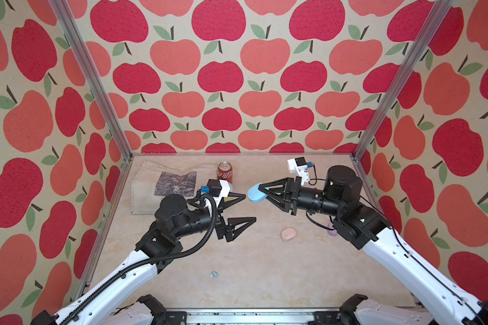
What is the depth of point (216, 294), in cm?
81.4
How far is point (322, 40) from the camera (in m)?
0.880
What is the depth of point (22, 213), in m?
0.643
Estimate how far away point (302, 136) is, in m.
1.211
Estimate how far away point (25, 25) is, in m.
0.649
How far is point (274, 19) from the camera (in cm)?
83.7
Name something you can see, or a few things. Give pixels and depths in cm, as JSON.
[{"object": "pink earbud charging case", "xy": [287, 234], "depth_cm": 92.8}]
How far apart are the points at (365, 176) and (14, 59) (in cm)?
139.6
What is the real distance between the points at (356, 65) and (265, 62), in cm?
35.5
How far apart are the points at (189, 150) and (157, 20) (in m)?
0.602
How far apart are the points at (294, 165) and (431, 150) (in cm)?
53.2
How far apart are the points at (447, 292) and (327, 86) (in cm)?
83.1
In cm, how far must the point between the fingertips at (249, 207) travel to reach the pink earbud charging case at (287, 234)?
37.6
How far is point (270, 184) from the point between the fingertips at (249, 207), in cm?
7.9
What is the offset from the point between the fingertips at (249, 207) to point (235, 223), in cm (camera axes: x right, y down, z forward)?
-3.8, 2.9, -6.8
